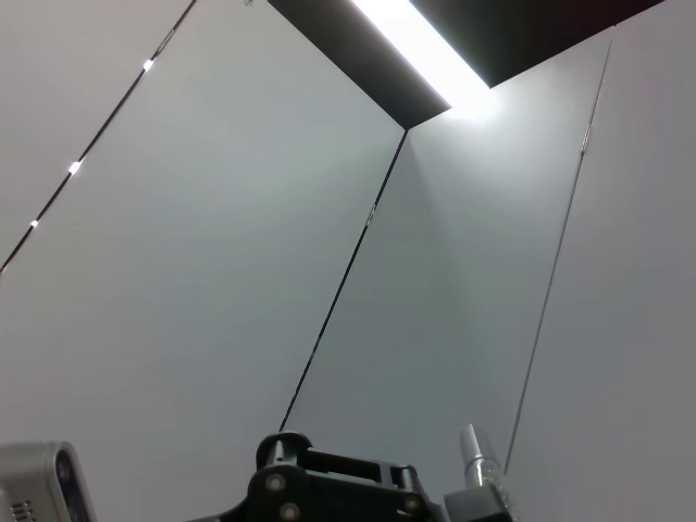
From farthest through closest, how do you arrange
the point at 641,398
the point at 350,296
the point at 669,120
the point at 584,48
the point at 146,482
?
the point at 350,296 → the point at 584,48 → the point at 146,482 → the point at 669,120 → the point at 641,398

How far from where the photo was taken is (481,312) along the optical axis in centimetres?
75.2

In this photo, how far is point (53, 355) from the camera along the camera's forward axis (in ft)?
2.503

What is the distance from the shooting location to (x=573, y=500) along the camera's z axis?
52.2 cm

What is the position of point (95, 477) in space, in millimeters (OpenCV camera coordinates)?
(-295, 244, 753)

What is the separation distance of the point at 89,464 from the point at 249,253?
1.175ft

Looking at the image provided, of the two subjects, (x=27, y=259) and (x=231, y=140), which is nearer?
(x=27, y=259)

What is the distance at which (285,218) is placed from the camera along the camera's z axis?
102.9 centimetres

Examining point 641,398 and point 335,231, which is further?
point 335,231

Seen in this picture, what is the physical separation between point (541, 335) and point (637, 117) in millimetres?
274

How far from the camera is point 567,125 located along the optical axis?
0.830 m

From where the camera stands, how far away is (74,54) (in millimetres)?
888

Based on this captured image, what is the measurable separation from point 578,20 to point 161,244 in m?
1.906

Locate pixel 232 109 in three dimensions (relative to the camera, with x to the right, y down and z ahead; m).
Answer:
(-0.190, -0.237, 1.020)

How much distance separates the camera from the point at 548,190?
0.782 m

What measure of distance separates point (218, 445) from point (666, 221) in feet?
1.940

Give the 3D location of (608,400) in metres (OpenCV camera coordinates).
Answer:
(0.210, 0.115, 0.551)

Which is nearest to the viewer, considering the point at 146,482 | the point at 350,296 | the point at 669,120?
the point at 669,120

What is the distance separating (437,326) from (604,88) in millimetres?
355

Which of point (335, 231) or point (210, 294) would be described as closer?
point (210, 294)

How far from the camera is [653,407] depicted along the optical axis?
0.517m

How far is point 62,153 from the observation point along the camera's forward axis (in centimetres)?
84.9

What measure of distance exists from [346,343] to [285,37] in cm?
53.4
